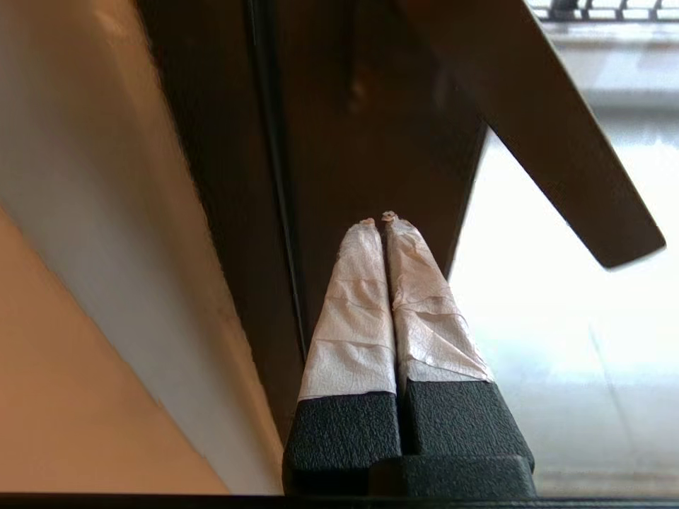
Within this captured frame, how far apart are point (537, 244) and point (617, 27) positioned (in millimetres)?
1103

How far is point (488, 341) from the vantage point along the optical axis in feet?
4.071

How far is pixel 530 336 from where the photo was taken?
4.130ft

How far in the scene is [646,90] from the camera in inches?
74.56

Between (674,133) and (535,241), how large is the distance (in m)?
0.842

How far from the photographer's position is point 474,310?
1300mm

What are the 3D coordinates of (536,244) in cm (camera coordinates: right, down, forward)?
(62.6, -3.2, 146.7)

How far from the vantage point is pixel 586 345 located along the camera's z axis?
4.083ft

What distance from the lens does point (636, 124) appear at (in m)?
1.805

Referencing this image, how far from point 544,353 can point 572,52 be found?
1333 millimetres

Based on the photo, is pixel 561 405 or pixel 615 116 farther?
pixel 615 116

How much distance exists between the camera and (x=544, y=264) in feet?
4.643

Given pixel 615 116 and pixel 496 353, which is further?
pixel 615 116

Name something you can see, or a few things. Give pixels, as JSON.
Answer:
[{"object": "handle", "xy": [545, 133]}, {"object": "dark stile", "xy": [368, 127]}]

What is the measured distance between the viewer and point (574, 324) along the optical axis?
4.214 ft

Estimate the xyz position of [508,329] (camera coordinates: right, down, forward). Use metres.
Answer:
(0.467, 0.209, 1.270)

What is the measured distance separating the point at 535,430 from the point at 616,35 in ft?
5.411
